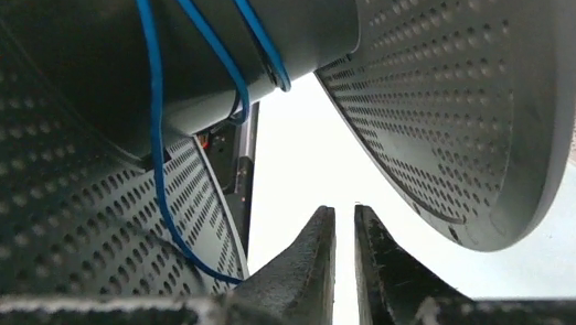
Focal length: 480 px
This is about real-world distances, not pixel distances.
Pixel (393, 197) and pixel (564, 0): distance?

Approx. 33.5 centimeters.

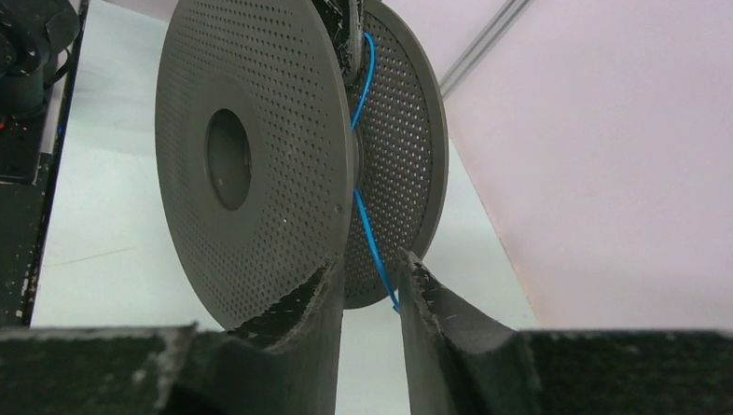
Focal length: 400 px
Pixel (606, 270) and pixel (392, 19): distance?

Approx. 61.8 centimeters.

